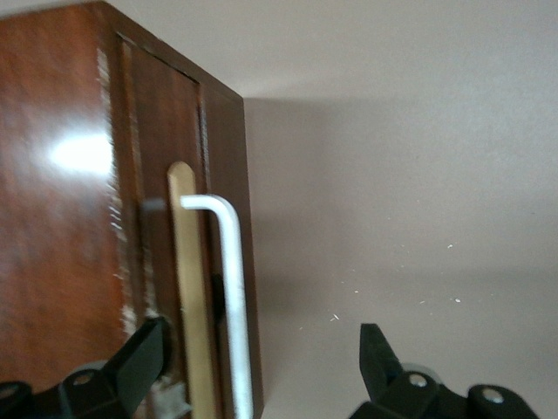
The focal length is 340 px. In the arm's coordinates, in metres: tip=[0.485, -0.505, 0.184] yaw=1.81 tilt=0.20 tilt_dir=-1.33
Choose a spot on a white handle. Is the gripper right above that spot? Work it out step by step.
White handle: pixel (229, 226)
Going straight down, the gripper lands at: (308, 256)
Error right in the image ~ -0.026 m
Error up in the image ~ 0.052 m
Image right, in the arm's axes = (cos(yaw), sin(yaw)) = (cos(1.81), sin(1.81)) = (-0.237, 0.972)
Image up, in the arm's axes = (-sin(yaw), cos(yaw)) = (-0.972, -0.237)
Move = error right * image right + error up * image up = -0.026 * (-0.237, 0.972) + 0.052 * (-0.972, -0.237) = (-0.044, -0.038) m
Target = tip + move = (0.485, -0.505) + (-0.044, -0.038) = (0.441, -0.543) m
Length of the move = sqrt((-0.044)**2 + (-0.038)**2) = 0.058 m
Lined up (within 0.02 m)? 0.058 >= 0.02, so no
